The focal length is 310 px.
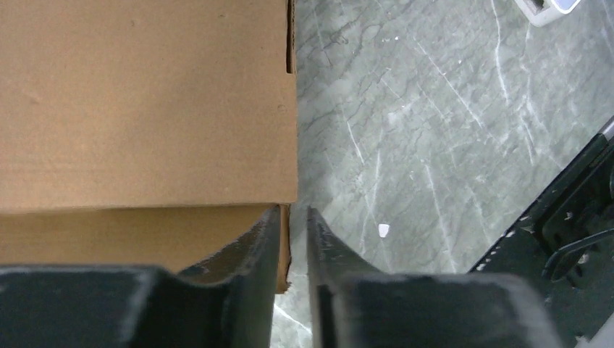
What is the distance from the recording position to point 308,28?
0.214 metres

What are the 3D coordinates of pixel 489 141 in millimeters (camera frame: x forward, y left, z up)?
(248, -146, 28)

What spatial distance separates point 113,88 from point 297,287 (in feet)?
0.505

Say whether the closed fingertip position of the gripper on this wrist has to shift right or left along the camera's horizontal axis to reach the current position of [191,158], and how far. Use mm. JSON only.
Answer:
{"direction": "left", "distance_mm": 42}

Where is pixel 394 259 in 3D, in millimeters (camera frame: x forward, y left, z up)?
(224, -63, -60)

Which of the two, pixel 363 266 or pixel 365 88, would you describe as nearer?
pixel 363 266

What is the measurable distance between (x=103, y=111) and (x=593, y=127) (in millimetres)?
371

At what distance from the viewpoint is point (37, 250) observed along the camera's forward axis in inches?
5.84

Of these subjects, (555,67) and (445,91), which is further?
(555,67)

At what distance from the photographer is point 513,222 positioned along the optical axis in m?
0.251

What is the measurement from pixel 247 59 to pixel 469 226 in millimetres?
205

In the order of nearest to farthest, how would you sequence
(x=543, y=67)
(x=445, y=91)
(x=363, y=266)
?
1. (x=363, y=266)
2. (x=445, y=91)
3. (x=543, y=67)

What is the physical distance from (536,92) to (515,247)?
132 mm

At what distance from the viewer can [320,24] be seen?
0.216 metres

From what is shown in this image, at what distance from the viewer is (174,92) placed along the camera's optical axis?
0.131 meters

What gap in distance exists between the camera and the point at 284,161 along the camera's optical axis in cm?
14.3

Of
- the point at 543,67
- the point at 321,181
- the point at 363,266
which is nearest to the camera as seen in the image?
the point at 363,266

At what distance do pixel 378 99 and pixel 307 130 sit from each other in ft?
0.192

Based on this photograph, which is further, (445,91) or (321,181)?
(445,91)

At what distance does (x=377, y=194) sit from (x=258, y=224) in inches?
4.98

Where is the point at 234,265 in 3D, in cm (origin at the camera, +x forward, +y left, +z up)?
(8.0, 1.8, -2.3)

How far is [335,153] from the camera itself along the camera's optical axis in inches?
8.51

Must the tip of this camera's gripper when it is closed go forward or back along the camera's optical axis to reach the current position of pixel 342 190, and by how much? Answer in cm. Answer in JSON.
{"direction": "forward", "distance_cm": 6.7}

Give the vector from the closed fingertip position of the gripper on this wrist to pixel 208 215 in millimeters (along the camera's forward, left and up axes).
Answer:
(17, 46, -4)

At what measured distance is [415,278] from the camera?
3.4 centimetres

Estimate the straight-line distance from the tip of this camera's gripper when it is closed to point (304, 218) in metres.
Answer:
0.061

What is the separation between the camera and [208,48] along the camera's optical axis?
134 mm
